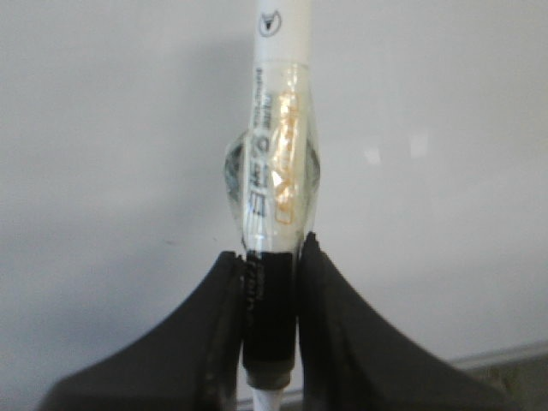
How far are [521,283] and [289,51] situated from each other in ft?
0.965

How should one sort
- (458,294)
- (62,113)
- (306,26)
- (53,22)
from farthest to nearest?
1. (458,294)
2. (62,113)
3. (53,22)
4. (306,26)

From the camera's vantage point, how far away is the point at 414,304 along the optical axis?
1.024ft

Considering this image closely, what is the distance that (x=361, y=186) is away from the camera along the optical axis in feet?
0.768

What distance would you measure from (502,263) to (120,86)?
0.889ft

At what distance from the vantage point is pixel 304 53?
109mm

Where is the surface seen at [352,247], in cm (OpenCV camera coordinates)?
(4.9, 3.9, 26.5)

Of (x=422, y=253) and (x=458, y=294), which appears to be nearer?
(x=422, y=253)

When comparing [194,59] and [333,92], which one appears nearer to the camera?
[194,59]

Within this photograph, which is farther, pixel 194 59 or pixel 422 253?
pixel 422 253

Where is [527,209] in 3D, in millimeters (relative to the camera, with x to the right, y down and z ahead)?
(159, 14, 266)

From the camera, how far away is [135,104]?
18.5cm

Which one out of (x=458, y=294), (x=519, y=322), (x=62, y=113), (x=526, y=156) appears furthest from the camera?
(x=519, y=322)

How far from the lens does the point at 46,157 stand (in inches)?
7.65

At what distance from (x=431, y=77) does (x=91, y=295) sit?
22.6cm

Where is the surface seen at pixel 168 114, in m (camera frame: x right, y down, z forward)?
(-0.048, -0.033, 0.190)

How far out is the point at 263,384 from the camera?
112mm

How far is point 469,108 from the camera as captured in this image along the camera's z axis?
214 mm

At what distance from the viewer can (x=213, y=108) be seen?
0.191m

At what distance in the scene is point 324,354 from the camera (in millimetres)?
81

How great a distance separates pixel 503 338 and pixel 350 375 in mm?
355

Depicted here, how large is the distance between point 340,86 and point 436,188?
0.093 m

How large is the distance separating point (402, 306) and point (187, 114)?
0.716 ft
